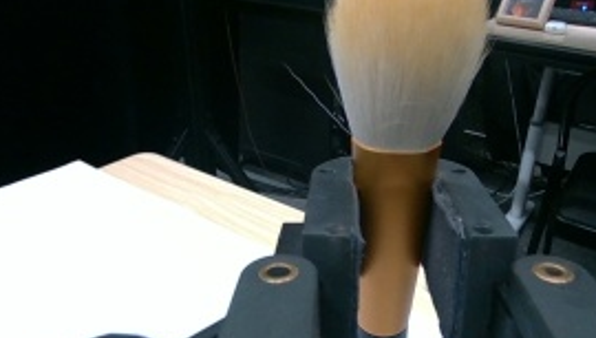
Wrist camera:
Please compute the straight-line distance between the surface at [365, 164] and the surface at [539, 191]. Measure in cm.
186.4 centimetres
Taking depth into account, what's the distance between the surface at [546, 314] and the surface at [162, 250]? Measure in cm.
46.8 centimetres
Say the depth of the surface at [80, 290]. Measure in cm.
44.2 centimetres
